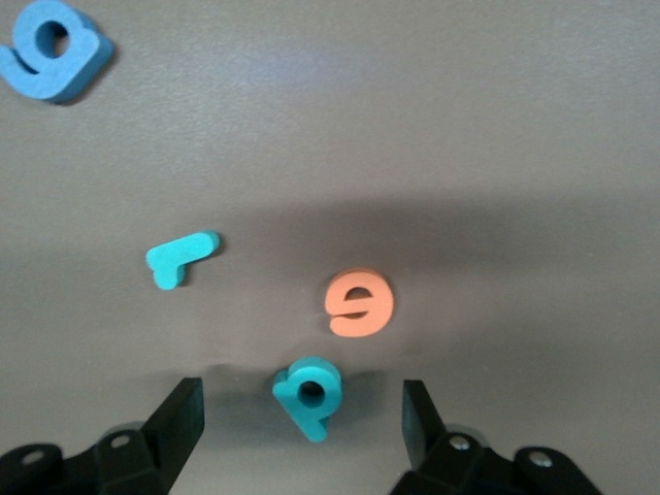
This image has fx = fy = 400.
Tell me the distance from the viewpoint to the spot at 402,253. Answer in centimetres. 15.3 cm
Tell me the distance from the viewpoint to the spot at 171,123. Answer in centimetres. 14.2 cm
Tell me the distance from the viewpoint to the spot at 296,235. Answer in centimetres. 15.1 cm
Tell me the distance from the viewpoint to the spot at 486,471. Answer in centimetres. 10.3 cm
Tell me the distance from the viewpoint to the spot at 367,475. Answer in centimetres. 17.3 cm
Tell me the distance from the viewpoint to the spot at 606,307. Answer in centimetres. 15.8 cm
